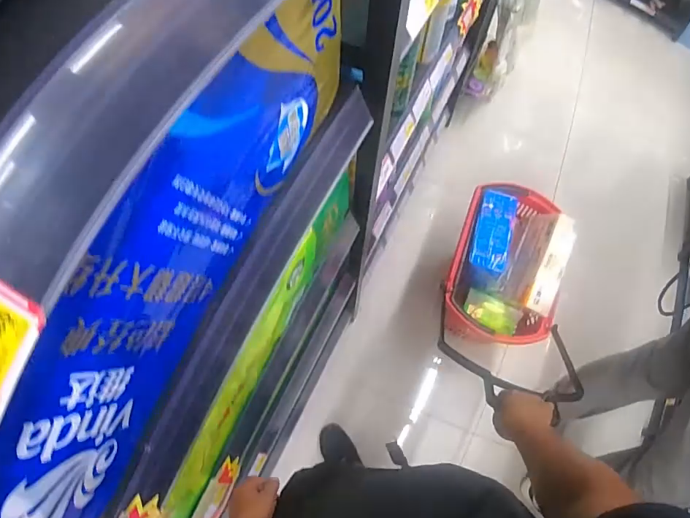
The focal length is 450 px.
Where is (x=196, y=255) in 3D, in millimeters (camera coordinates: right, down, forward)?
(-108, -2, 315)

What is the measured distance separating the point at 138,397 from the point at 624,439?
1755mm

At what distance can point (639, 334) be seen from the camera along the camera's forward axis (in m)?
1.527

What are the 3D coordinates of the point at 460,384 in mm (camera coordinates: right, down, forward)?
(428, 471, 1606)

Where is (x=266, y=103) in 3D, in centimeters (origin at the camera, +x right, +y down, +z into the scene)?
(-5.8, -11.3, 31.3)

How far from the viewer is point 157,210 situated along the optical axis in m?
0.245

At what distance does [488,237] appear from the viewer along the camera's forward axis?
118.6 cm

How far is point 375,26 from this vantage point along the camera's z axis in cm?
38.8

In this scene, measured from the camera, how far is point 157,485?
33.4 centimetres

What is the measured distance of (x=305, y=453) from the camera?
1.309m

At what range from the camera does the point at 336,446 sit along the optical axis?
4.289 feet

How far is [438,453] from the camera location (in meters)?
1.405

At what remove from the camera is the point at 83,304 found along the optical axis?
208 millimetres
